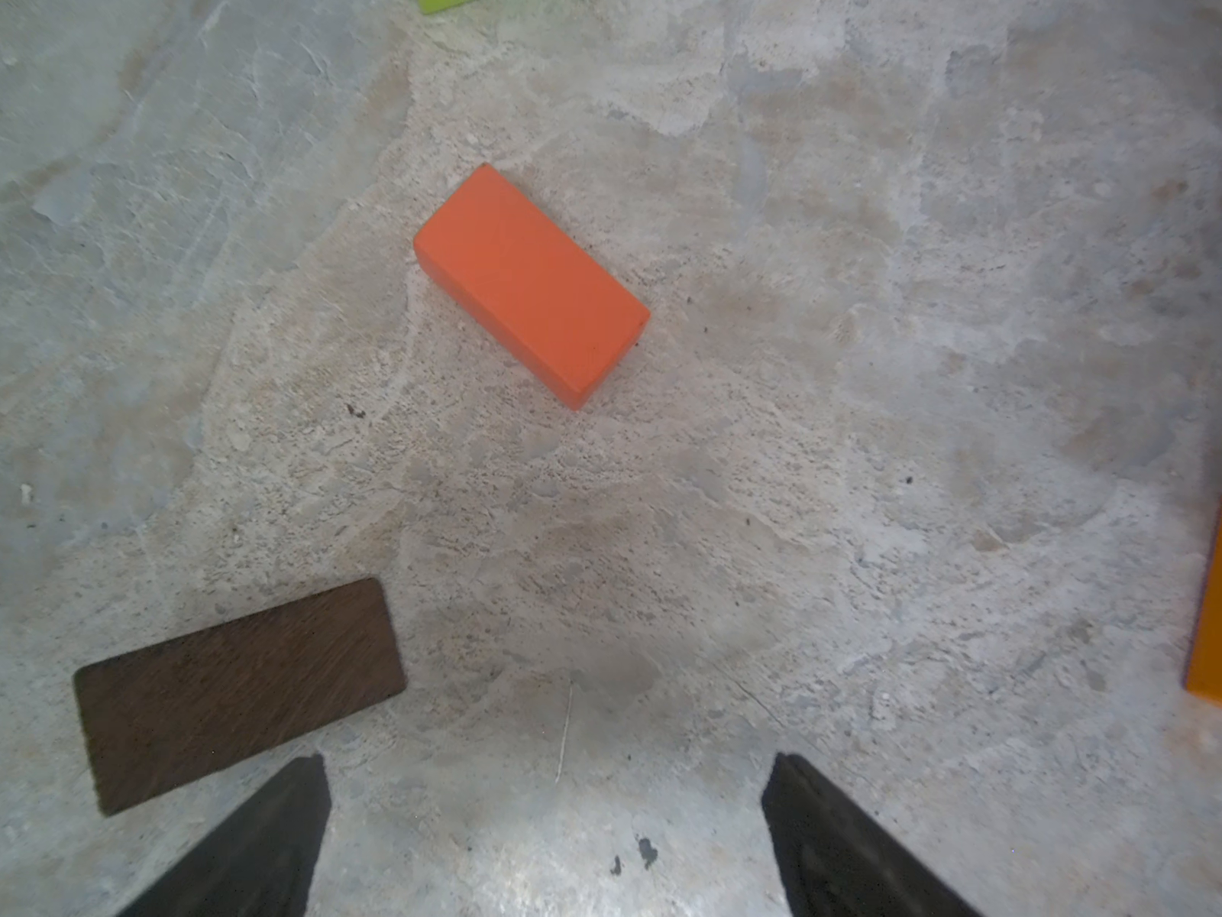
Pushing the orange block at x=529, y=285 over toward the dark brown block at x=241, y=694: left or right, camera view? Left.
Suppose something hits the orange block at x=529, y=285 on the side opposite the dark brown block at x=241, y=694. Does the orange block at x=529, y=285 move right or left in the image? Left.
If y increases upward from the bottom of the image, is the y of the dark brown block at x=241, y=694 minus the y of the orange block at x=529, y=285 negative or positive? Negative.
